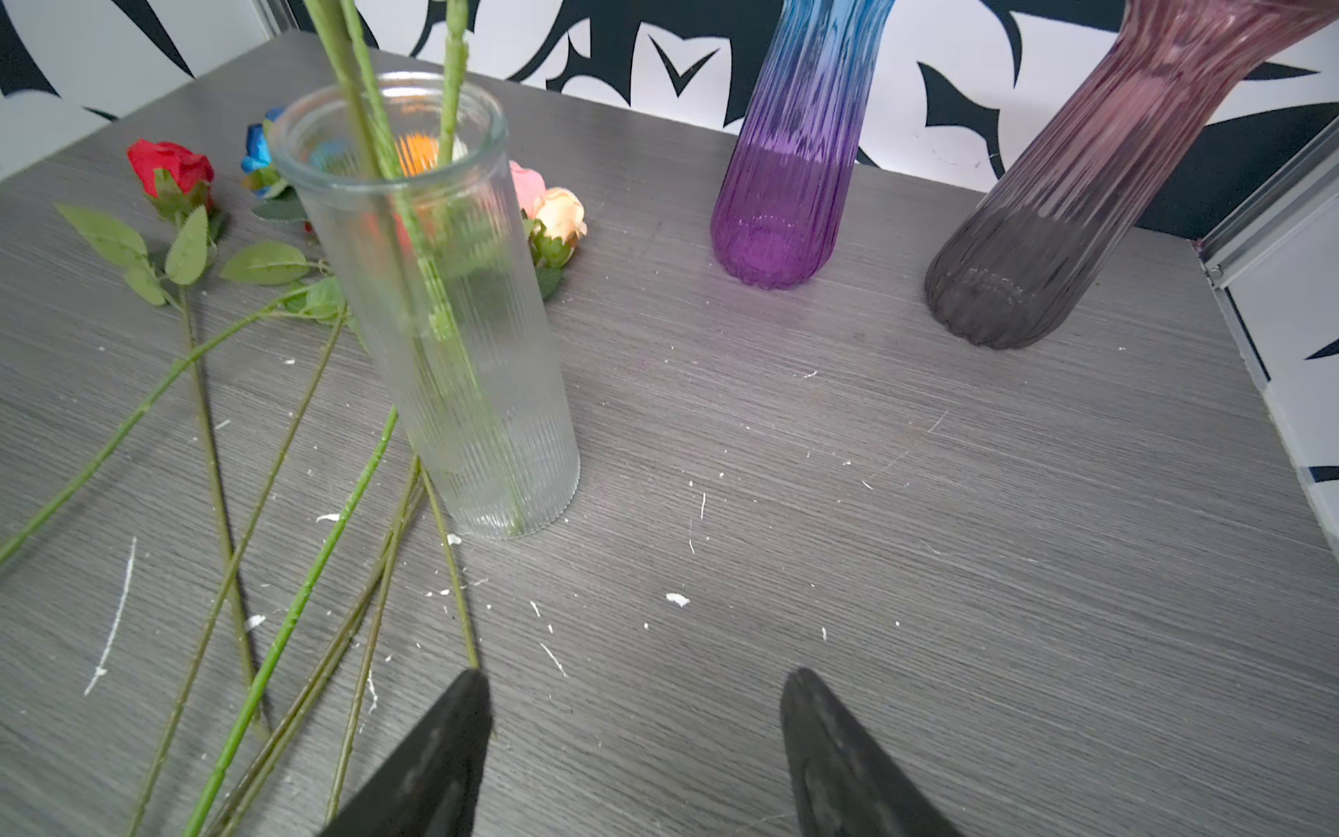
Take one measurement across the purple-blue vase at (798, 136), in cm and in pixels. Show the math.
Real size ≈ 8.3 cm
Endpoints: (744, 123), (856, 151)
Apparent size = √((856 − 744)² + (151 − 123)²) = 115 px
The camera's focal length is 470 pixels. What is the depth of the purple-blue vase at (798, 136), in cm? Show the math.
Depth = focal length × real size / apparent size = 470 × 8.3 / 115 = 33.9 cm
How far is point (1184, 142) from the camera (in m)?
0.26
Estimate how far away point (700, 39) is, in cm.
53.0
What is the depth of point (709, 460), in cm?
31.6
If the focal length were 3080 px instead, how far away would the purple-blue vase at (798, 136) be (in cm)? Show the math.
Depth = focal length × real size / apparent size = 3080 × 8.3 / 115 = 222.3 cm
